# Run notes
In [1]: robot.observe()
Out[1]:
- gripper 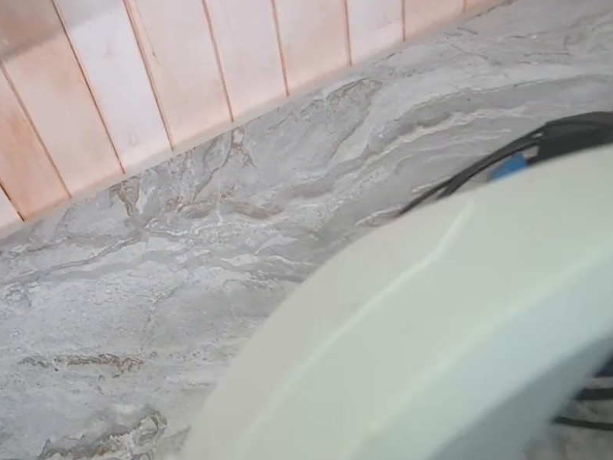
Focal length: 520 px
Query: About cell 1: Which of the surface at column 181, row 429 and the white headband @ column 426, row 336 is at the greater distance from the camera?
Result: the surface at column 181, row 429
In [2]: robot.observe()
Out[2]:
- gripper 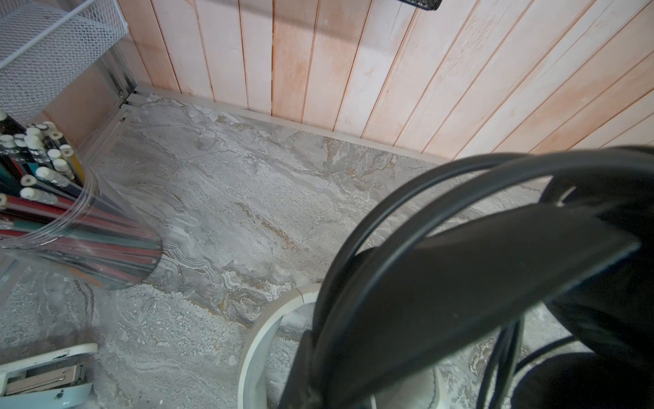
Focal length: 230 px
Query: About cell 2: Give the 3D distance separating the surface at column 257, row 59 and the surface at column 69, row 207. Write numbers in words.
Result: fourteen inches
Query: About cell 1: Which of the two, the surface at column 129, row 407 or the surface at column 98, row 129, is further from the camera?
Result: the surface at column 98, row 129
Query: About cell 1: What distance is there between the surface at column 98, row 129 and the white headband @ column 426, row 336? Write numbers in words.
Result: twenty-three inches
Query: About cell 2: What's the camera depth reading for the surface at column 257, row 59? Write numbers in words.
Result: sixteen inches
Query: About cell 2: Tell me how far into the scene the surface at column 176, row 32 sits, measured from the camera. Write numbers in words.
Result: fifteen inches
